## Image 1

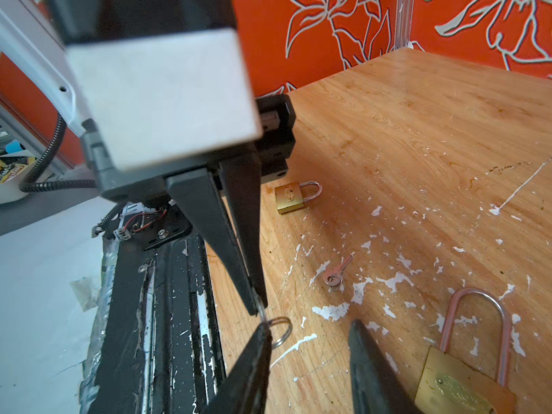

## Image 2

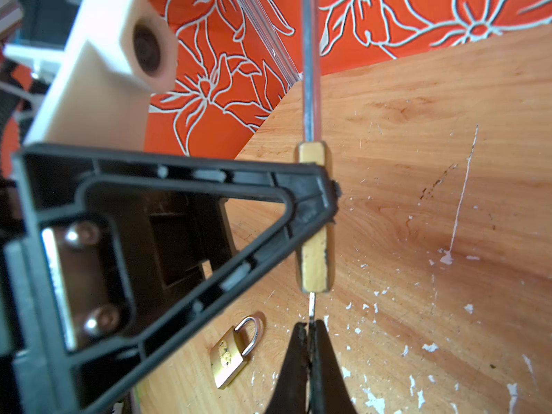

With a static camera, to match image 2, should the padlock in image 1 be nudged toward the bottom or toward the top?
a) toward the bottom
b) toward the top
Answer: a
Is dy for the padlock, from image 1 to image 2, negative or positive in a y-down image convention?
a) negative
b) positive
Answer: b
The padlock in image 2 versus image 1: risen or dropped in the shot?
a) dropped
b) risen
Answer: a
